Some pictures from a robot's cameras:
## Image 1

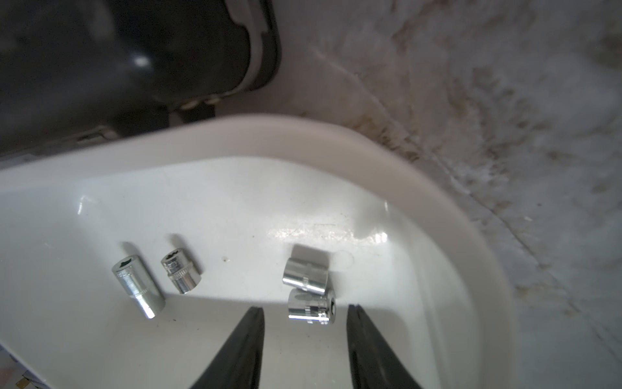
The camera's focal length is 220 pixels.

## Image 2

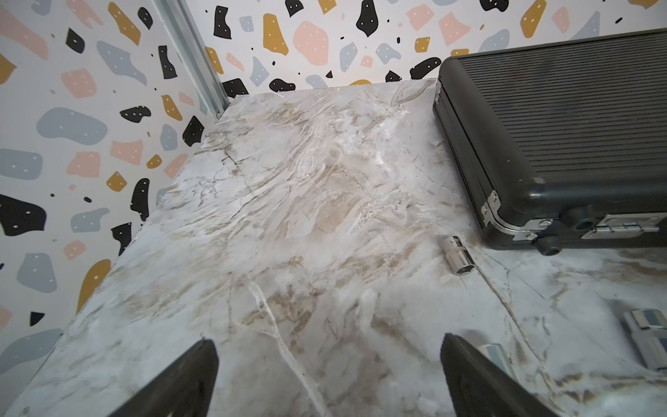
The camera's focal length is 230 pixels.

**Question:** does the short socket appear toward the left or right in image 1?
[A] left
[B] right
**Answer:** [A] left

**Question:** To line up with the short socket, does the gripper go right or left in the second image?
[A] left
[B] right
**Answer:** [B] right

